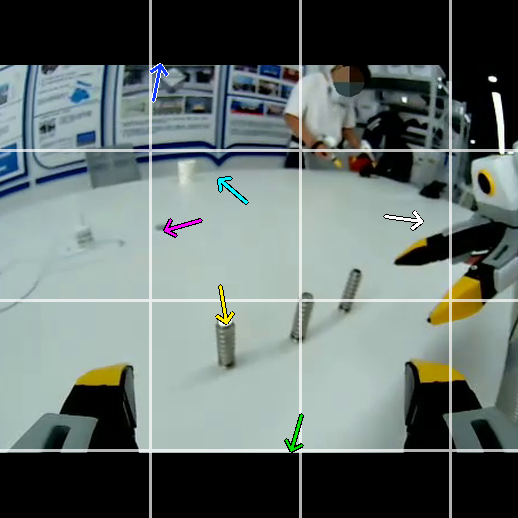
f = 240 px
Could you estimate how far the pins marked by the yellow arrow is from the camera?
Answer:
7.2 in
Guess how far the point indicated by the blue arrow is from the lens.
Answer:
56.1 in
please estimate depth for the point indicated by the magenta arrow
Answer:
18.4 in
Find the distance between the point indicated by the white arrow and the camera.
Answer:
26.5 in
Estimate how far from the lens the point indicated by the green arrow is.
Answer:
5.5 in
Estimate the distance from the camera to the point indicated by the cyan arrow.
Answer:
36.6 in
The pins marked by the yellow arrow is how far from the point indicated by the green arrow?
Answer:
4.5 in
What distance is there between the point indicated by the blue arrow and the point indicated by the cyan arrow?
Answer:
61.5 in
